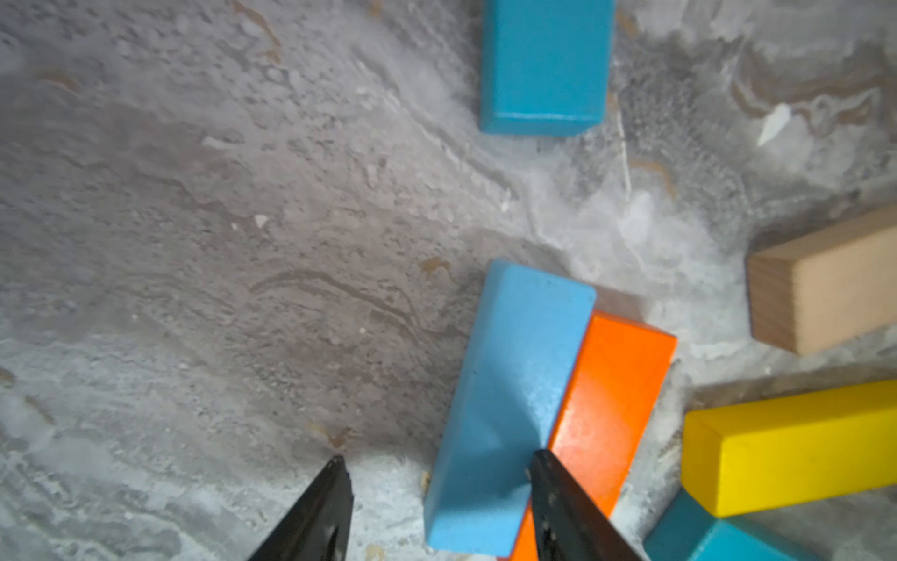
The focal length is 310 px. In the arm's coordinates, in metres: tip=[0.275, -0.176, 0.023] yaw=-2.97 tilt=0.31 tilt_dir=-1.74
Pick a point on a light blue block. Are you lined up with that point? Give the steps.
Light blue block: pixel (689, 536)
Spot straight below the gripper: (440, 465)
Gap right in the picture ≈ 0.089 m
Gap up in the picture ≈ -0.035 m
Picture right, in the arm's axes = (cos(yaw), sin(yaw)) = (cos(-2.97), sin(-2.97)) = (-0.985, -0.171)
Picture up, in the arm's axes = (-sin(yaw), cos(yaw)) = (0.171, -0.985)
Move = gap right · picture right + gap up · picture up = 0.089 · (-0.985, -0.171) + (-0.035) · (0.171, -0.985) = (-0.094, 0.019) m
Goal = tip + move = (0.275, -0.176) + (-0.094, 0.019) = (0.181, -0.157) m
Distance to move = √((-0.094)² + 0.019²) = 0.096 m
Lined up (within 0.02 m)? 0.096 ≥ 0.02, so no
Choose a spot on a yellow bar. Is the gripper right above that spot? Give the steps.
Yellow bar: pixel (811, 447)
Spot straight below the gripper: (440, 465)
Gap right in the picture ≈ 0.124 m
Gap up in the picture ≈ -0.001 m
Picture right, in the arm's axes = (cos(yaw), sin(yaw)) = (cos(-2.97), sin(-2.97)) = (-0.985, -0.171)
Picture up, in the arm's axes = (-sin(yaw), cos(yaw)) = (0.171, -0.985)
Move = gap right · picture right + gap up · picture up = 0.124 · (-0.985, -0.171) + (-0.001) · (0.171, -0.985) = (-0.122, -0.020) m
Goal = tip + move = (0.275, -0.176) + (-0.122, -0.020) = (0.153, -0.196) m
Distance to move = √((-0.122)² + (-0.020)²) = 0.124 m
Lined up (within 0.02 m)? 0.124 ≥ 0.02, so no
